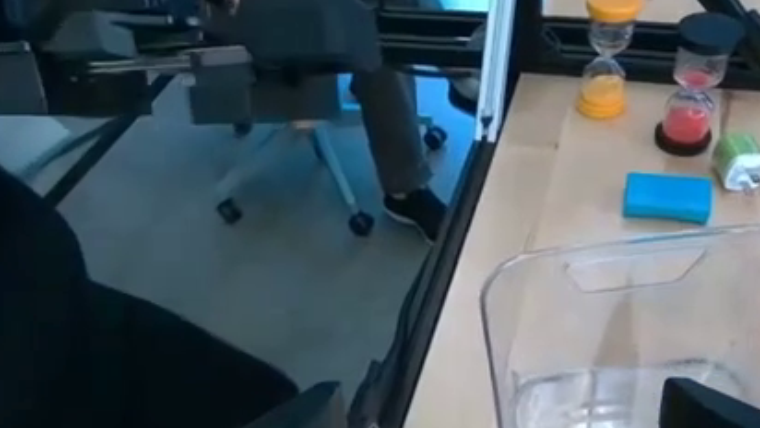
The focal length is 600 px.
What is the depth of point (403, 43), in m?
0.62
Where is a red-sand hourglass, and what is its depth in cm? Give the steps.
Pixel: (711, 30)
Opposite edges: (682, 156), (714, 14)
Span in pixels = sqrt((714 - 682)^2 + (156 - 14)^2) = 146 px
Real span ≈ 10.7 cm
Distance = focal length * real span / span in pixels = 600 * 10.7 / 146 = 44.0 cm
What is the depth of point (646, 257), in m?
0.31
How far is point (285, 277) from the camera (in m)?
1.57
